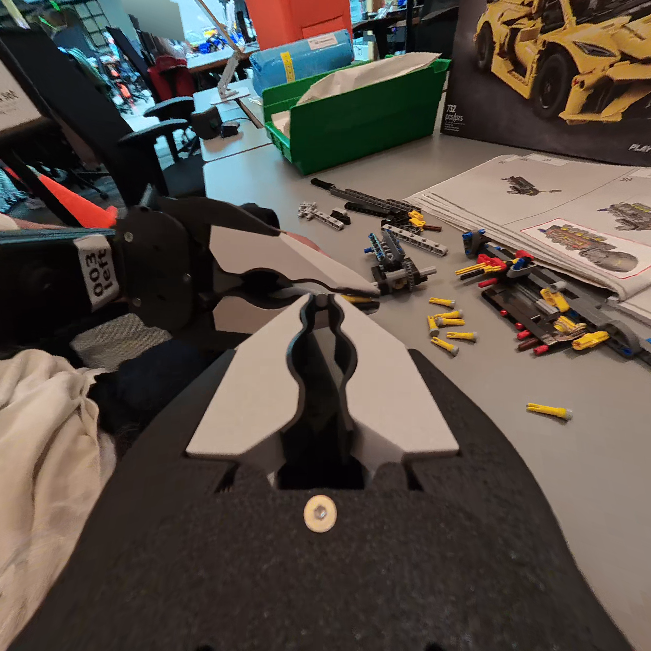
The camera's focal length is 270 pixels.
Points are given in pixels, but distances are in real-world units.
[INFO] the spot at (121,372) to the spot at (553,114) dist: 0.65 metres.
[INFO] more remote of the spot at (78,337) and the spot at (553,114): The spot at (78,337).
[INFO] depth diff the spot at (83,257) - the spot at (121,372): -0.17 metres.
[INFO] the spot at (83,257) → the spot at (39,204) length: 3.81 metres.
